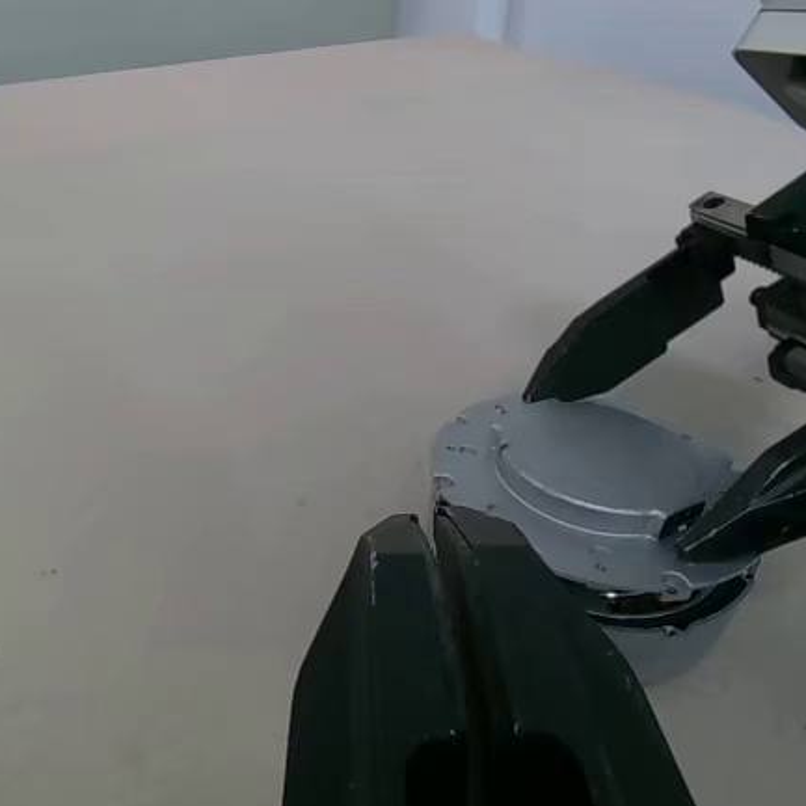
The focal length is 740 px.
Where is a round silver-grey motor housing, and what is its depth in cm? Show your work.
Location: (596, 483)
Edges: (494, 401), (730, 606)
Apparent size = √((730 - 494)² + (606 - 401)²) = 313 px
Real size ≈ 8.4 cm
Distance from the camera = focal length × real size / apparent size = 740 × 8.4 / 313 = 19.9 cm
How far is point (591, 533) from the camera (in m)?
0.178
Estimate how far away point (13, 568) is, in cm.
19.5
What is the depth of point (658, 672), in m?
0.178
